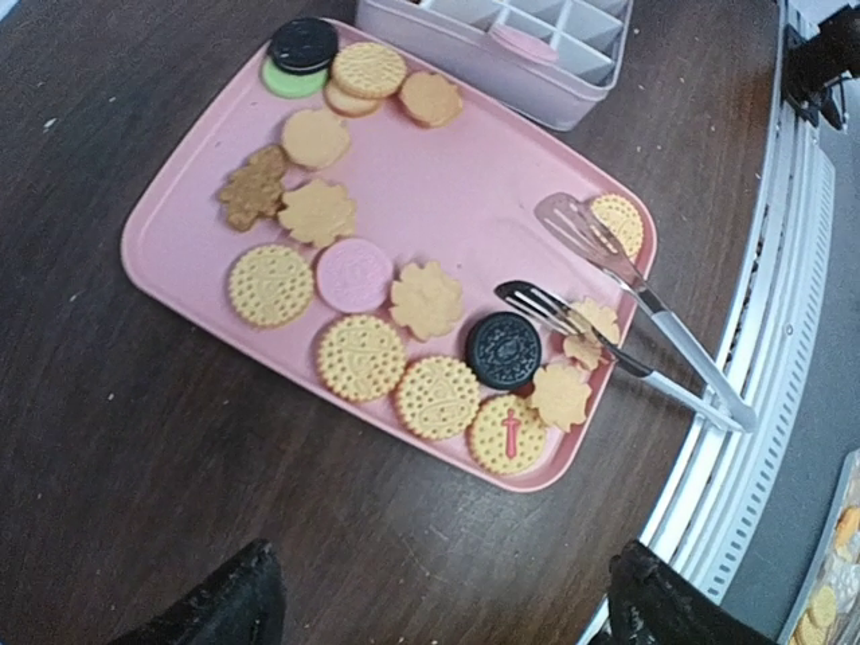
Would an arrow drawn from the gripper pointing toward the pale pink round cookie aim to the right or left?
left
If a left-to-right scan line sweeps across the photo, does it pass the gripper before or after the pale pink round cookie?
after
